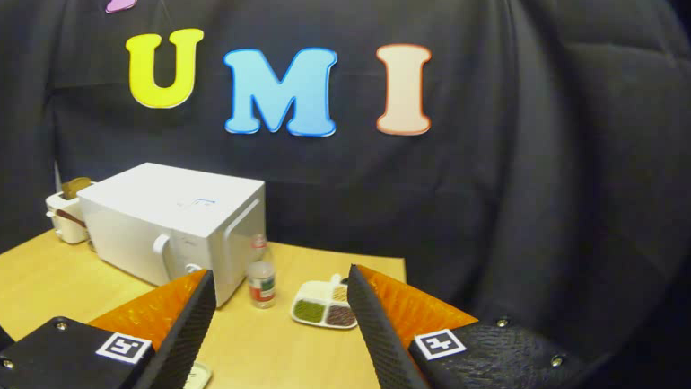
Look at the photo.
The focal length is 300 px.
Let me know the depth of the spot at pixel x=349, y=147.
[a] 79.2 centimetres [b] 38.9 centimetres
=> a
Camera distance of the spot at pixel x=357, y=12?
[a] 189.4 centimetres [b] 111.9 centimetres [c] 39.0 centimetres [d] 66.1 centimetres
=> d
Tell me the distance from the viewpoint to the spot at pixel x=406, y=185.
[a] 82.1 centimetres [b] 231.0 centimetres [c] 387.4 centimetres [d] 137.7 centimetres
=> a
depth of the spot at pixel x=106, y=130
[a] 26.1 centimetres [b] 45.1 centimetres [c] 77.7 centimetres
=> c
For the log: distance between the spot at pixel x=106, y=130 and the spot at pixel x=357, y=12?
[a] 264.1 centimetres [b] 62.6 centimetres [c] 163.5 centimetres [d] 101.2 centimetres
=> d
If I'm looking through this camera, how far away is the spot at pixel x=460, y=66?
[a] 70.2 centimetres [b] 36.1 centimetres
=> a
